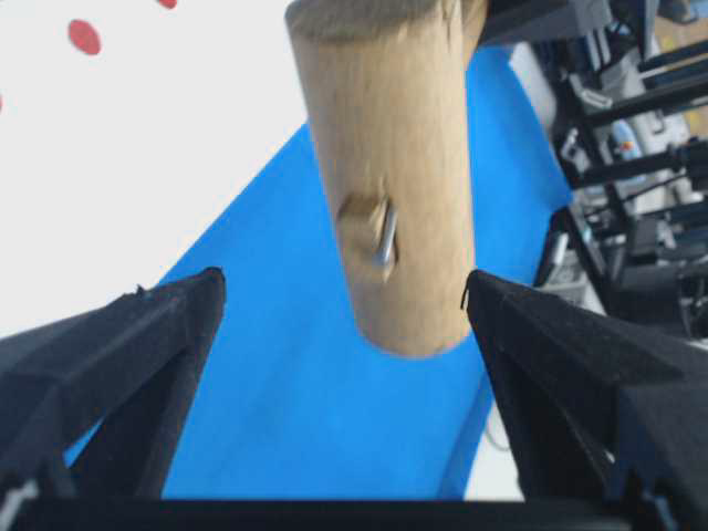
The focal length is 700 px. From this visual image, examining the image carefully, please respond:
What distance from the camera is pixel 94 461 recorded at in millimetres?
127

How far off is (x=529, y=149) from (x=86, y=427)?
71.8 cm

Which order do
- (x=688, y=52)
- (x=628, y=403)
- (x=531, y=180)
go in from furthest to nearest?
1. (x=688, y=52)
2. (x=531, y=180)
3. (x=628, y=403)

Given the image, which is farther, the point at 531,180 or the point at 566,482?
the point at 531,180

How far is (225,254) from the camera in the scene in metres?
0.401

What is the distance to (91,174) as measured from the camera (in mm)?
340

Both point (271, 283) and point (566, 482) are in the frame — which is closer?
point (566, 482)

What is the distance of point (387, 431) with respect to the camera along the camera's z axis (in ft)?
1.619

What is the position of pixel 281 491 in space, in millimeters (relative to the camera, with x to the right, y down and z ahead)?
(-35, 133, 405)

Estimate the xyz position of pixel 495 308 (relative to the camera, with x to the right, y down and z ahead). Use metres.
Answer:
(0.031, 0.010, 0.143)

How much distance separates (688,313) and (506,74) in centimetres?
36.2

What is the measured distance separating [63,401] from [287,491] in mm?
337

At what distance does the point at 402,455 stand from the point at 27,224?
0.306 meters

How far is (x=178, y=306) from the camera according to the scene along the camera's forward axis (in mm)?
133

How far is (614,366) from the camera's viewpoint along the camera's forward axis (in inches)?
3.88

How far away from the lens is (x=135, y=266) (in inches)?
13.82

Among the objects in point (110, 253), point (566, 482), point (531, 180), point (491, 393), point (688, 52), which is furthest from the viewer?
point (688, 52)

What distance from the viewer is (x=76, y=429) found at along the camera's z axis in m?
0.095

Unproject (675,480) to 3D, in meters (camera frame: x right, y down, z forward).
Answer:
(0.041, 0.027, 0.086)

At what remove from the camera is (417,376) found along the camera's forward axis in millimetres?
533

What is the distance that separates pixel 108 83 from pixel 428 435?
0.340 metres

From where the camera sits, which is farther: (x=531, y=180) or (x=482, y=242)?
(x=531, y=180)

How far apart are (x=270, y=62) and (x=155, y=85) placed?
104mm
